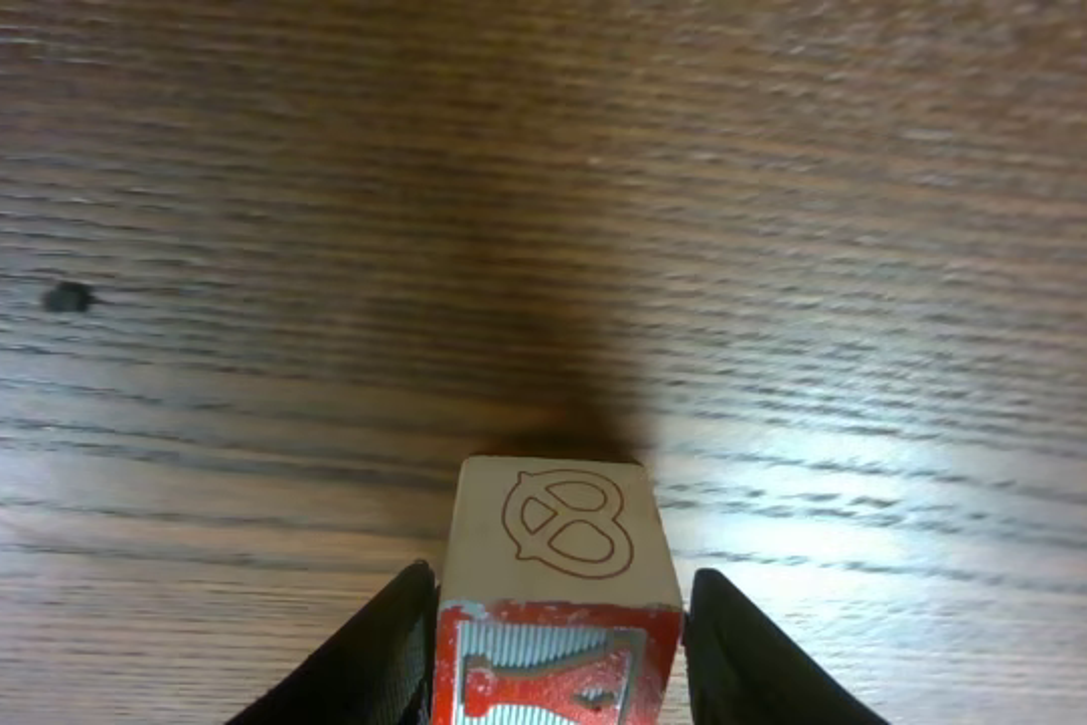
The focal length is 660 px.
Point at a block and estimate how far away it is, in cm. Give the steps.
Position in the image: (558, 623)
Edge pixels: (441, 591), (679, 591)
Size in pixels = 679 - 441 = 238 px
Actual size ≈ 2.9 cm
Distance from the camera = focal length · actual size / size in pixels = 660 · 2.9 / 238 = 8.0 cm
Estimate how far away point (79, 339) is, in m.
0.09
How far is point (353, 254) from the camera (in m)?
0.09
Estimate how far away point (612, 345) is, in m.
0.10
